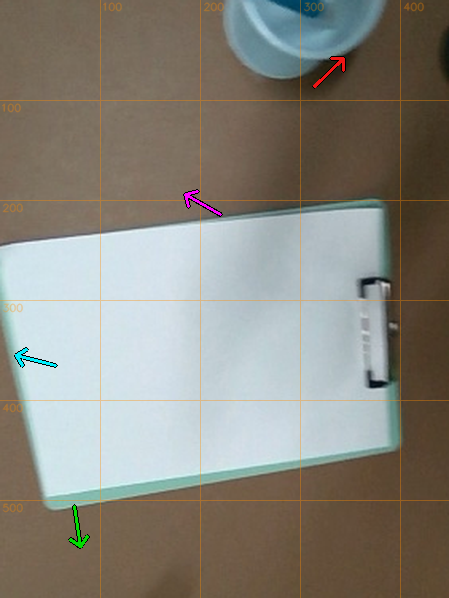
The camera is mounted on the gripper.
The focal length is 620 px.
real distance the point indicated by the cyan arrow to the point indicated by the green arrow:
6.9 in
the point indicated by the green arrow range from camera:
20.8 in
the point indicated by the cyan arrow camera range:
19.4 in
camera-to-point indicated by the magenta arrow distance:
18.9 in
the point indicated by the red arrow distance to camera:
18.5 in
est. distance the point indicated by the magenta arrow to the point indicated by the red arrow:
6.2 in
